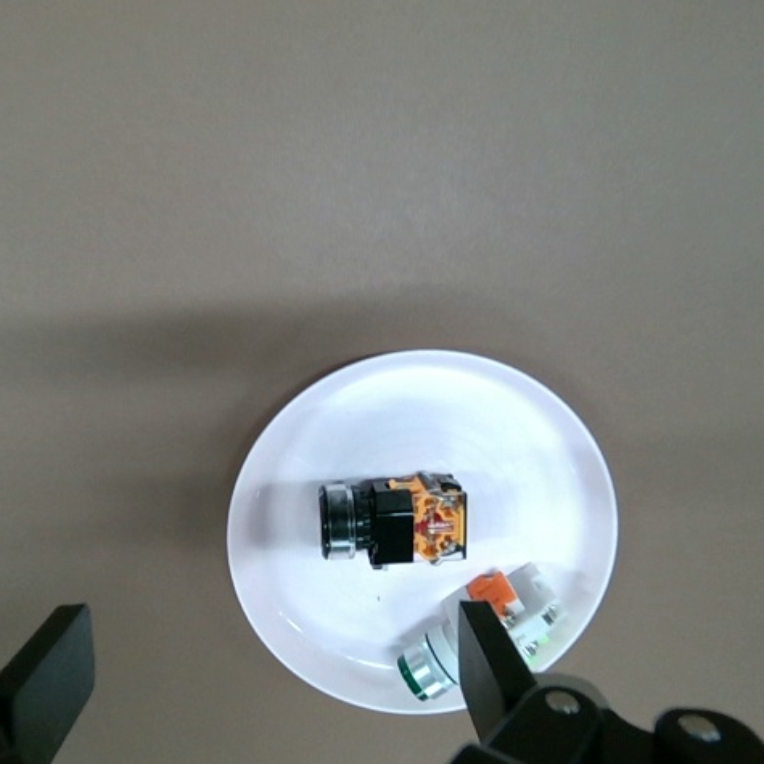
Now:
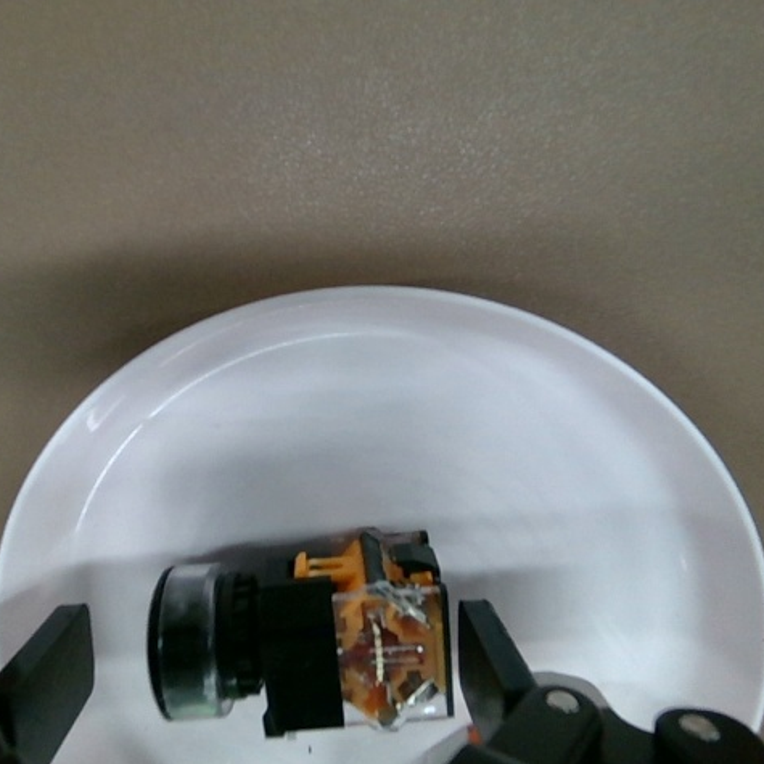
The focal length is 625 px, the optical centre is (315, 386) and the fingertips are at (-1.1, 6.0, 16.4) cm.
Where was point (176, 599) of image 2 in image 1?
[335, 499]
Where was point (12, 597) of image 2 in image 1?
[241, 496]
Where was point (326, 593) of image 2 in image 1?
[409, 495]
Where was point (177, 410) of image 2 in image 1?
[328, 407]
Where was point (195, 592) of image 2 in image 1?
[343, 496]
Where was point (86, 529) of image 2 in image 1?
[278, 465]
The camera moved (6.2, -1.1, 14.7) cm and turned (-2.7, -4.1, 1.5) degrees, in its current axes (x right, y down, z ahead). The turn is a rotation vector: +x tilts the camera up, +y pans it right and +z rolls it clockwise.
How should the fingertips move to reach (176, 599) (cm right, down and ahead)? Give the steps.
In image 1: (335, 499)
Lens distortion: small
Corrected for the turn = (335, 499) rotated by (2.7, 4.1, -1.5) degrees = (382, 468)
Shift in x = 382 - 176 = 206 px
Pixels from centre = 382 - 315 = 67 px
Depth = (focal length * move right - pixels from centre * move ahead) / shift = (625 * 6.2 - 67 * 14.7) / 206 = (3875 - 984.9) / 206 = 2890.1 / 206 = 14.0 cm
Right of the camera = (x - centre x) * depth / focal length = (176 - 315) * 14.0 / 625 = -3.1 cm
Down from the camera = (y - centre y) * depth / focal length = (599 - 386) * 14.0 / 625 = 4.8 cm
From the fingertips = (right, down, depth) - fingertips = (-3.1, 4.8, 14.0) - (-1.1, 6.0, 16.4) = (-2.0, -1.2, -2.4) cm
Between the fingers? maybe
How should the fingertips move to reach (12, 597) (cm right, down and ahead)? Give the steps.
In image 1: (241, 496)
Lens distortion: small
Corrected for the turn = (241, 496) rotated by (2.7, 4.1, -1.5) degrees = (289, 467)
Shift in x = 289 - 12 = 277 px
Pixels from centre = 289 - 315 = -26 px
Depth = (focal length * move right - pixels from centre * move ahead) / shift = (625 * 6.2 - (-26) * 14.7) / 277 = (3875 - (-382.2)) / 277 = 4257.2 / 277 = 15.4 cm
Right of the camera ≈ -7.6 cm
Down from the camera ≈ 5.3 cm
From the fingertips = (right, down, depth) - fingertips = (-7.6, 5.3, 15.4) - (-1.1, 6.0, 16.4) = (-6.5, -0.7, -1.0) cm
Between the fingers? no
